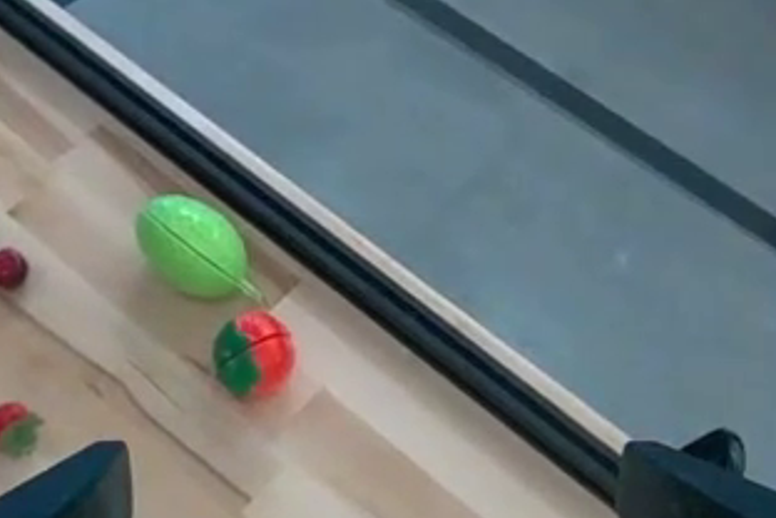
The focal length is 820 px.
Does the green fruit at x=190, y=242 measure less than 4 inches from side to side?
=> yep
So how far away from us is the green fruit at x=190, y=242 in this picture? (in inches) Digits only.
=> 17.7
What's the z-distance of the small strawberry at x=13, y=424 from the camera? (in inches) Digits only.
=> 16.2
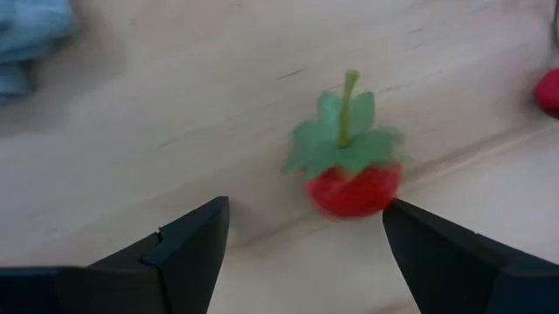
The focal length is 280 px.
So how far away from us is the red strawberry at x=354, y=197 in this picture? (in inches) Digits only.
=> 3.5
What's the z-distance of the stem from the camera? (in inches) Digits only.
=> 4.0
